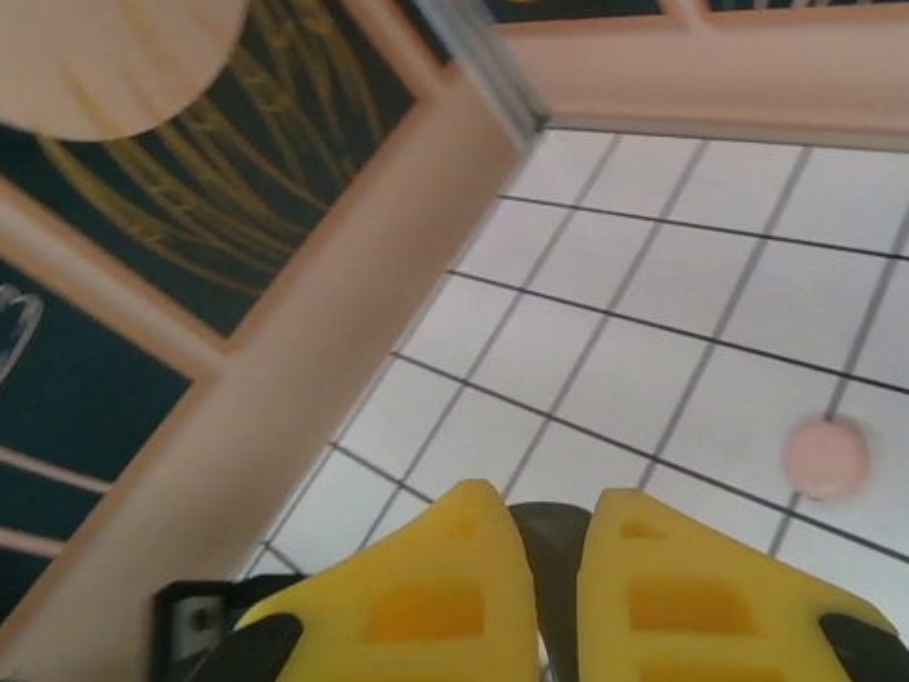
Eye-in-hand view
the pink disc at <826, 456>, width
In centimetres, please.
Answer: 5.2cm.
